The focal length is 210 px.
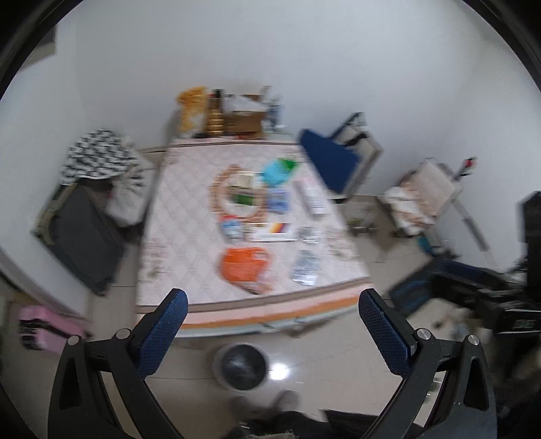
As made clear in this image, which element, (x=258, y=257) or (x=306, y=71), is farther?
(x=306, y=71)

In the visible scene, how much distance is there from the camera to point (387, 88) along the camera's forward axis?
1.05m

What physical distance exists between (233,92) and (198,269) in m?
1.00

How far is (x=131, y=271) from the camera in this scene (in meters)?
1.17

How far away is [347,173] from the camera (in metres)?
1.24

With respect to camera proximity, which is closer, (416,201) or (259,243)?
(259,243)

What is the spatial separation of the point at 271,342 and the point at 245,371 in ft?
0.78

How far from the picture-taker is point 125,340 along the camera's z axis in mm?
61

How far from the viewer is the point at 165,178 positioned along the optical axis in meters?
0.74

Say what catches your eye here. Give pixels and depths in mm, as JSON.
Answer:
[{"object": "orange plastic bag", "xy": [243, 268], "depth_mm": 504}, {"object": "silver blister packs", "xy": [305, 266], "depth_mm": 595}]

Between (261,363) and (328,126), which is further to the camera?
(328,126)

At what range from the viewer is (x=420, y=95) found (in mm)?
1073

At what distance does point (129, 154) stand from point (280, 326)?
122.7cm

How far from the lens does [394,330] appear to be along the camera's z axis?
70 millimetres

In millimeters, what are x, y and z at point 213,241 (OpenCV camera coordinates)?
(-175, 37, 596)

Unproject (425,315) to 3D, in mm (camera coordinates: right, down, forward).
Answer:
(1291, 729, 1296)

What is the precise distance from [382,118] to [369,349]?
65.59 inches

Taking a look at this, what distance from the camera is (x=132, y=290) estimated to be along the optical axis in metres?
1.09
